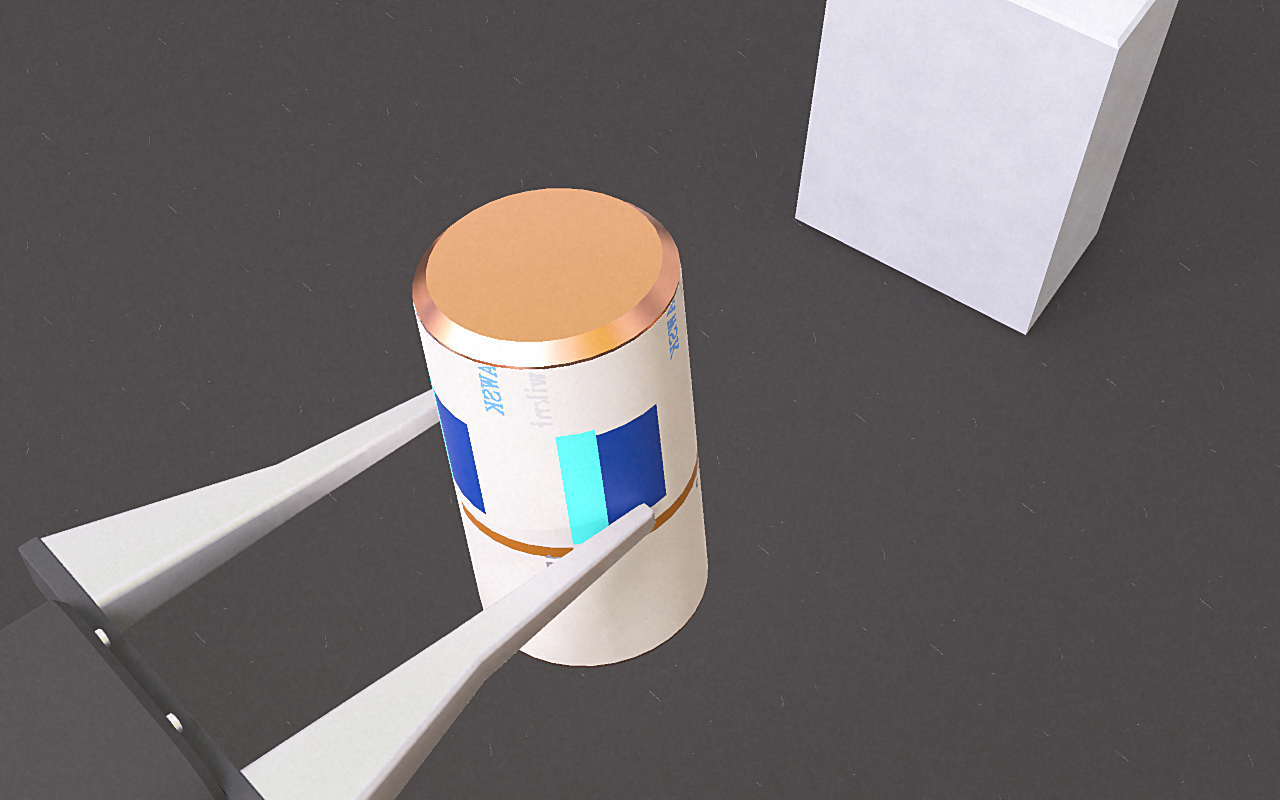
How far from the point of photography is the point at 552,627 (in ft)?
1.61

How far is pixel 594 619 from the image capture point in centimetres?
48.6

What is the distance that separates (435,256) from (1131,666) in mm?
1090

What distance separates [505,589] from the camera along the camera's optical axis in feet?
1.60

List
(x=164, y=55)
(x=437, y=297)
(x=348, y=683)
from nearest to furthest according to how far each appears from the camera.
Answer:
(x=437, y=297) → (x=348, y=683) → (x=164, y=55)

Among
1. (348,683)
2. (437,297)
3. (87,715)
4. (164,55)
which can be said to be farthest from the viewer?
(164,55)

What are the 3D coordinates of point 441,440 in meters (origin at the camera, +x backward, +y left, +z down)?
(-1.525, 0.166, 0.034)

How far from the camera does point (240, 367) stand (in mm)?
1563

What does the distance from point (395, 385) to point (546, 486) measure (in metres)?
1.12

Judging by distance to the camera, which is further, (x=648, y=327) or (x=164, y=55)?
(x=164, y=55)

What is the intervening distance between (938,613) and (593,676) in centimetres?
27.9

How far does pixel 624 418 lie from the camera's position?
17.33 inches

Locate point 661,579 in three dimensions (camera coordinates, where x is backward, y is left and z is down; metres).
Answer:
(-0.487, -0.006, 0.048)

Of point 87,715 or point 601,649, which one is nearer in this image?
point 87,715

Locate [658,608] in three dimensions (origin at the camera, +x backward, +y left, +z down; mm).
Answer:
(-493, -5, 57)

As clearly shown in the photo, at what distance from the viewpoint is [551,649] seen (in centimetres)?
49.8

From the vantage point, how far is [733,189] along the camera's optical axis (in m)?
1.70

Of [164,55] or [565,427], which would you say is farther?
[164,55]

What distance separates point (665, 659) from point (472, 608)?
157 mm

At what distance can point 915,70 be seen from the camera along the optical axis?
4.792ft

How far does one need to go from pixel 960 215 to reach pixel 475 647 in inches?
46.39

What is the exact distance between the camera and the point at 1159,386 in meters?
1.58

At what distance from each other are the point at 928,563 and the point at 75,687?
111.4 centimetres
